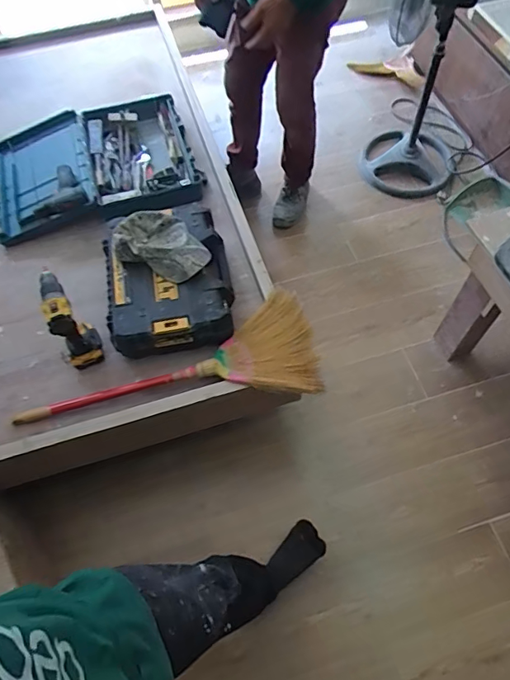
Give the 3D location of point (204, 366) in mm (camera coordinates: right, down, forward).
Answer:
(-125, 66, 1196)

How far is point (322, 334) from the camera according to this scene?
1675mm

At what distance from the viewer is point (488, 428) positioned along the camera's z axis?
60.31 inches

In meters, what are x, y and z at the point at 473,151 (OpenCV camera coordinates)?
(0.941, -0.813, 2.092)

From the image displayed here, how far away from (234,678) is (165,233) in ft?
3.729

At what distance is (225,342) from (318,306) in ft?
1.877

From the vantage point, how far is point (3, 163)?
145.5 cm

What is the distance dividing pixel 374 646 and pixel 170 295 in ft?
3.439

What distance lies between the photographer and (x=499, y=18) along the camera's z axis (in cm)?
186.1

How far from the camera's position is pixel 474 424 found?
1.539 m

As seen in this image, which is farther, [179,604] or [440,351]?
[440,351]

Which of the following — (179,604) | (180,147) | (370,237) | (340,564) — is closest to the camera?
(179,604)

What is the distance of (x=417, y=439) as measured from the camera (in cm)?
152.4

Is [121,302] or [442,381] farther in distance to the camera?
[442,381]

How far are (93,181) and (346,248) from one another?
3.122ft

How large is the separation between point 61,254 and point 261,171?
935 millimetres

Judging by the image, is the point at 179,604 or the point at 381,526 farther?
the point at 381,526

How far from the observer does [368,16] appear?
230.9cm

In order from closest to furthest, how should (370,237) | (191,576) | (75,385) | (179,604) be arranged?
(179,604) < (191,576) < (75,385) < (370,237)

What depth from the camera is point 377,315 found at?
1.736 m

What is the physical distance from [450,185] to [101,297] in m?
1.492

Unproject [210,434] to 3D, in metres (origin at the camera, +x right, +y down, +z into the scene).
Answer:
(-0.144, 0.303, 1.554)

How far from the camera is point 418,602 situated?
129.3 centimetres
